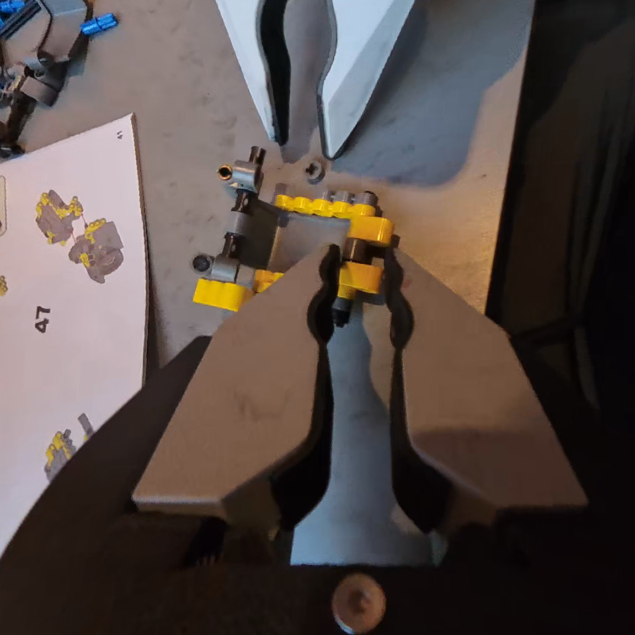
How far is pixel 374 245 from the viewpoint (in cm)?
14.7

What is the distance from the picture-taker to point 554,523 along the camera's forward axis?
6.0 cm

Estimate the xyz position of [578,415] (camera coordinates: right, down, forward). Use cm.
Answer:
(4.6, 1.7, 7.4)

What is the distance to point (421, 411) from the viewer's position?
0.077m

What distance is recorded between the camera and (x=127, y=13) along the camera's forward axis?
0.208 metres

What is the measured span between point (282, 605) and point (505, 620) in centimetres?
2.5

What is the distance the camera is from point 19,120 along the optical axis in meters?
0.220

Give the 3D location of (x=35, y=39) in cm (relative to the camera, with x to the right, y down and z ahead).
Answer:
(-13.5, -13.7, 22.6)

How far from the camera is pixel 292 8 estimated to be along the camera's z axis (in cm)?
17.8

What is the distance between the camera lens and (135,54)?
204 millimetres

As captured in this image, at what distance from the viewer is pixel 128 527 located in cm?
6.6

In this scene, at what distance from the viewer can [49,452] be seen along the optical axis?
17.7 cm

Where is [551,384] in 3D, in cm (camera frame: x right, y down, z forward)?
(4.5, 1.2, 8.0)
